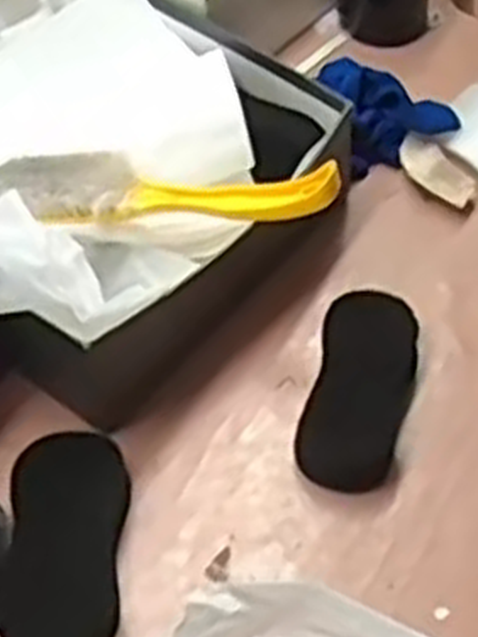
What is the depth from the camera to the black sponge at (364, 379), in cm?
73.1
